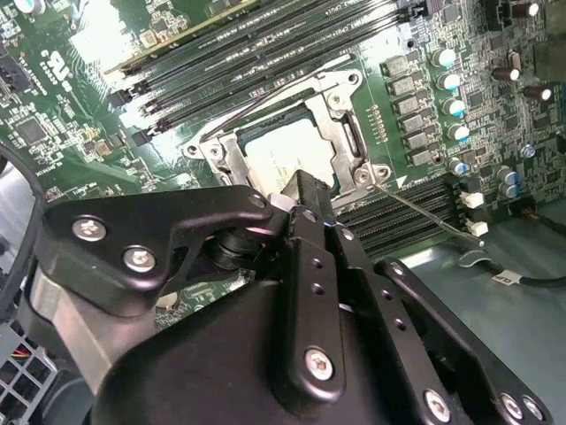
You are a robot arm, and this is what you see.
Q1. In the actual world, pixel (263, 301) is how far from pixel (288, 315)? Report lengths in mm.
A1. 11 mm.

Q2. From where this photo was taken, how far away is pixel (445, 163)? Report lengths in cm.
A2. 20.6 cm.

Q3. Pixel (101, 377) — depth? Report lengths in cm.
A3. 6.1 cm.

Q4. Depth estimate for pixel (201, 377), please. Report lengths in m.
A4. 0.058 m.

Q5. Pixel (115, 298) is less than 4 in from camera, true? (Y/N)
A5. Y.

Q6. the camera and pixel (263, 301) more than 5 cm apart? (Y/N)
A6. Y.

